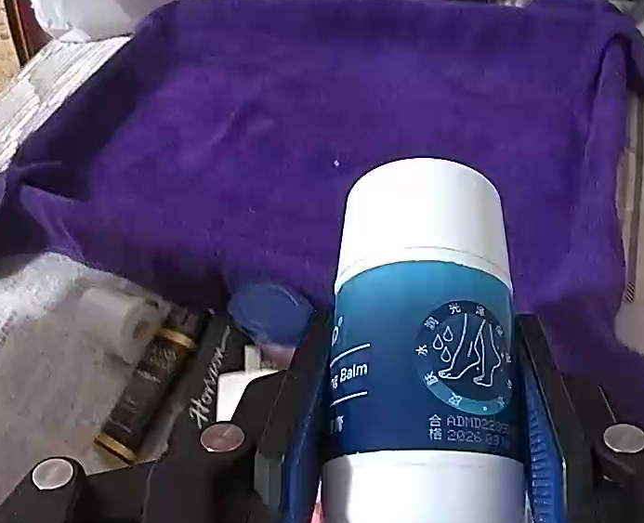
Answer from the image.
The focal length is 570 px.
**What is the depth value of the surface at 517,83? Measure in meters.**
0.298 m

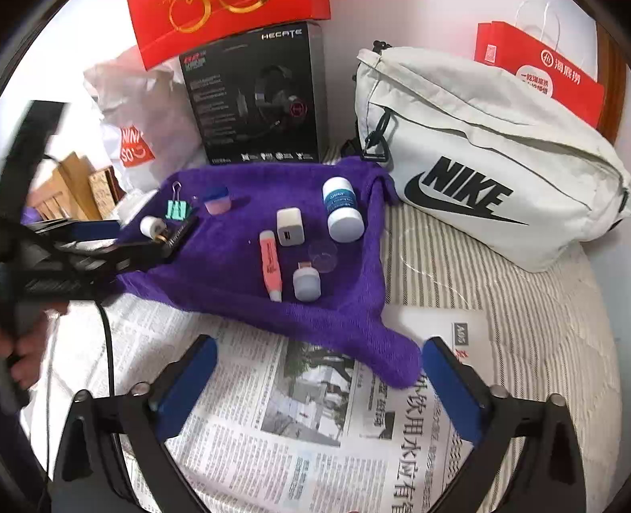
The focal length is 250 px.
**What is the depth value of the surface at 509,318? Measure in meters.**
0.182 m

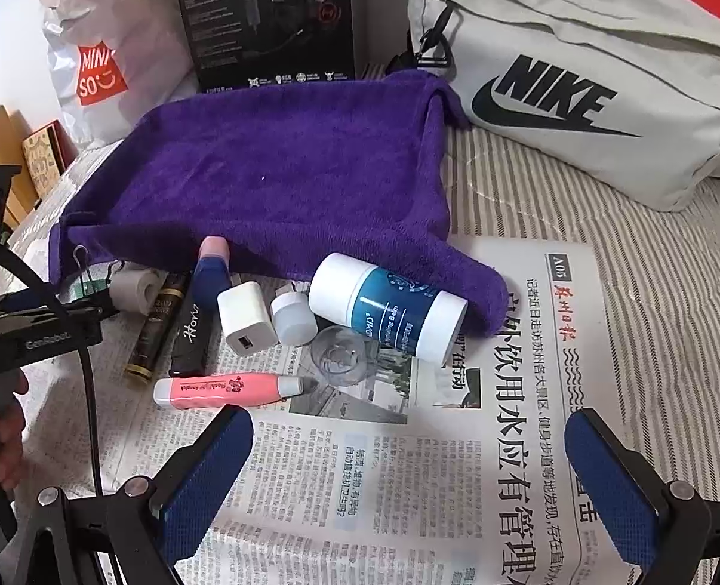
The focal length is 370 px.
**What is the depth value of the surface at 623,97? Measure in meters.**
0.188 m

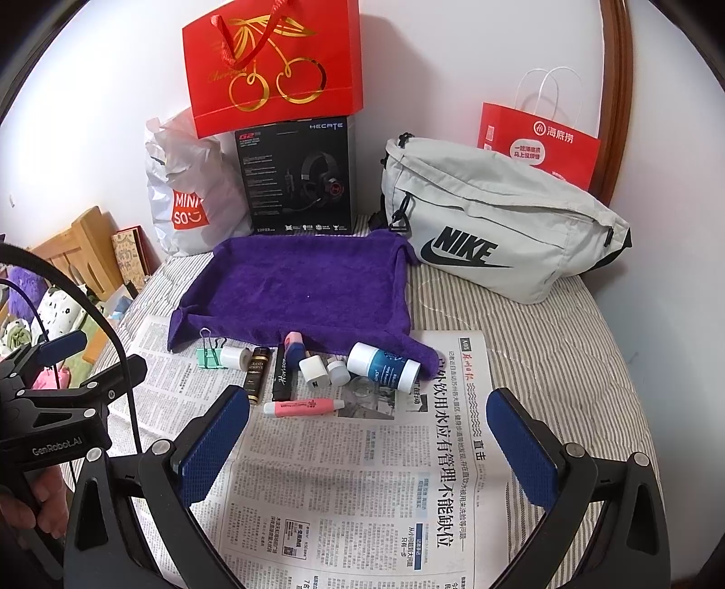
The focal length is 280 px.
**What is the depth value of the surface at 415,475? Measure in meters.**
0.225 m

